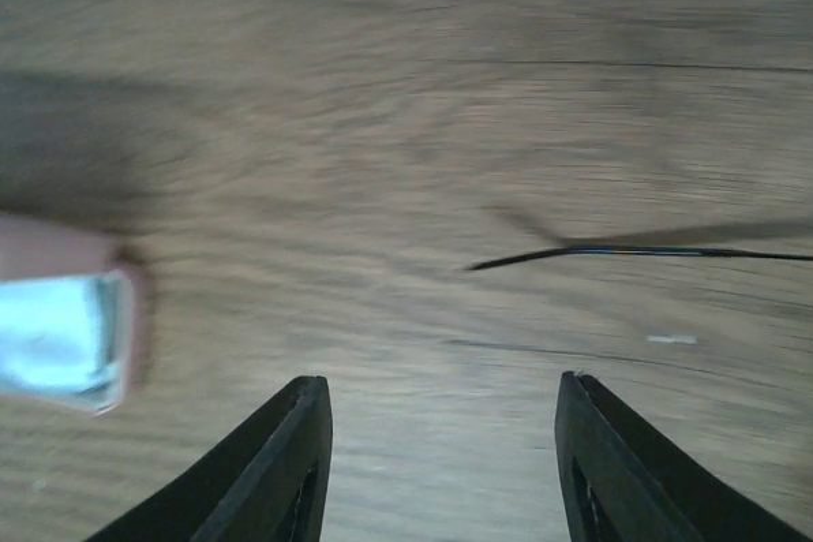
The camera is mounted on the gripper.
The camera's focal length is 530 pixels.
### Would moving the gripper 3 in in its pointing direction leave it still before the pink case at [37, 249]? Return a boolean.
True

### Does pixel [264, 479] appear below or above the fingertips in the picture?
Below.

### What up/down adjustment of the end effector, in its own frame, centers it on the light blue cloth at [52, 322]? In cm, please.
Down 7.8 cm.

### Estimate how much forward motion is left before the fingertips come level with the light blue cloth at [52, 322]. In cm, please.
12.6 cm.

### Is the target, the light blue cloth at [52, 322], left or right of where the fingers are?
Left.

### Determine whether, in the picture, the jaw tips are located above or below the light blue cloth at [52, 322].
Below.

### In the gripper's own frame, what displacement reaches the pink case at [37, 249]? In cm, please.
Left 19.0 cm, then down 4.8 cm, then forward 14.3 cm.

